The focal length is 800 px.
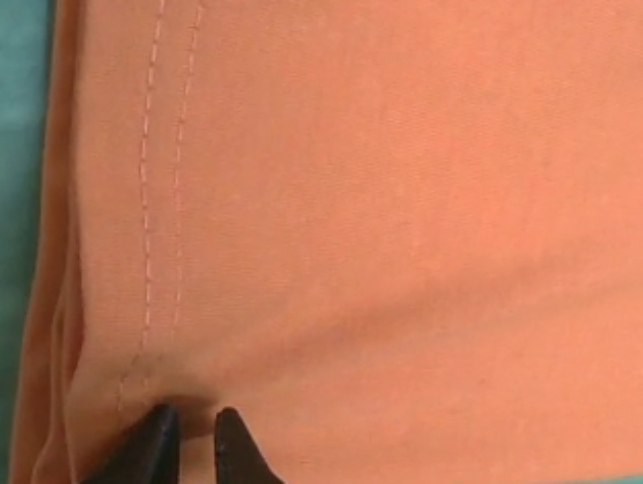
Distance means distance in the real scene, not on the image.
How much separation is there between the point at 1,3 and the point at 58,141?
0.02m

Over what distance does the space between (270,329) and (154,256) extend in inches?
1.05

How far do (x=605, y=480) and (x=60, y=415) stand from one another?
0.493ft

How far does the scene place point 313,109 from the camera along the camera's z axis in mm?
143

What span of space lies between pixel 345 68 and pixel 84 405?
0.07m

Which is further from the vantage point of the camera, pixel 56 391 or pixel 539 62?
pixel 539 62

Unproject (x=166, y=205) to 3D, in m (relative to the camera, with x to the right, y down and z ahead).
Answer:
(-0.026, -0.006, 0.134)

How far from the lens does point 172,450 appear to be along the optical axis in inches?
5.20

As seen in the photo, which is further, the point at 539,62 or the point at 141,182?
the point at 539,62

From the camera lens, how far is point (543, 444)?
197 millimetres

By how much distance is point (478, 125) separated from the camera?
161 millimetres

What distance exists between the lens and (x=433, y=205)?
0.522 ft

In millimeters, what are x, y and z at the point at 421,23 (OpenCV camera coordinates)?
(17, -38, 149)

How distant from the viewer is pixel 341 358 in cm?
15.7

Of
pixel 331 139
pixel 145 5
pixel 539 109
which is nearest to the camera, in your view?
pixel 145 5

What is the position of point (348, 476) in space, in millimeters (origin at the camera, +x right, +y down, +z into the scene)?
(6, 51, 170)

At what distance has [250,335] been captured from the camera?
0.14 meters

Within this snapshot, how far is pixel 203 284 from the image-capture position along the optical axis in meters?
0.14

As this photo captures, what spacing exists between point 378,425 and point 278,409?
0.083ft

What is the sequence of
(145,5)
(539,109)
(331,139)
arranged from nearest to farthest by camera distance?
1. (145,5)
2. (331,139)
3. (539,109)

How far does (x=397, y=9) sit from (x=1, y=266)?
0.08 meters

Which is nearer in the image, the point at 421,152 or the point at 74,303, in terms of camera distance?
the point at 74,303

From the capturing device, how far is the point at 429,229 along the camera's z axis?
0.16 metres
